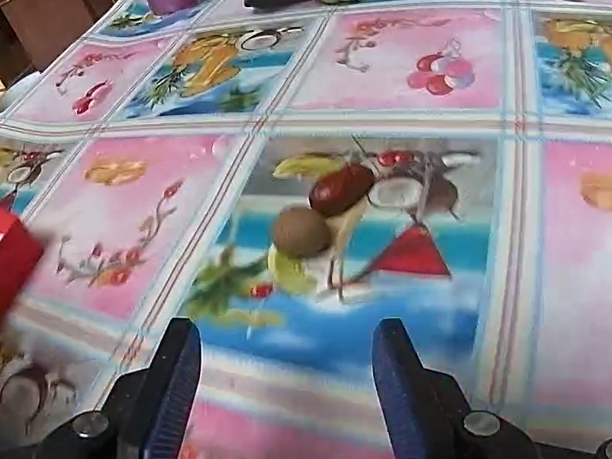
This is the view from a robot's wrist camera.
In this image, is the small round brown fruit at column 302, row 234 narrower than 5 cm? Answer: Yep.
